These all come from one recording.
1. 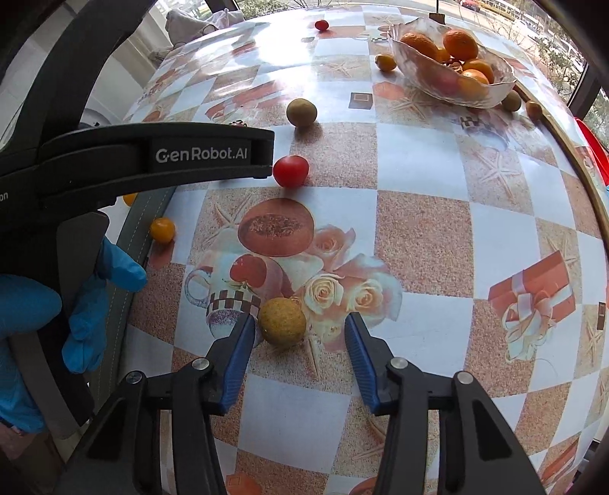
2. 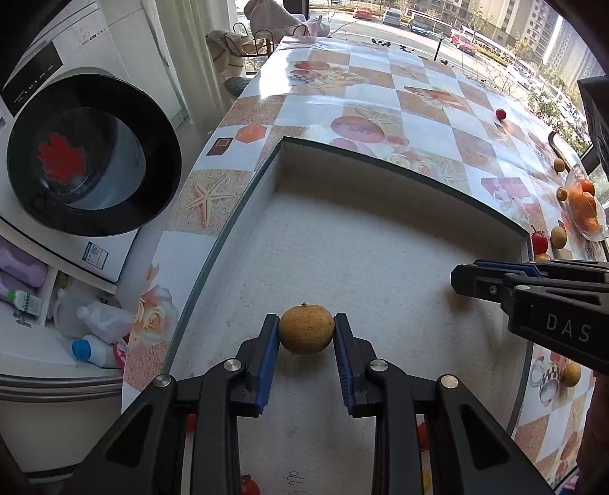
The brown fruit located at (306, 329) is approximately 0.027 m in width.
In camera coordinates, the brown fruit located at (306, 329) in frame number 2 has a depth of 0.105 m.
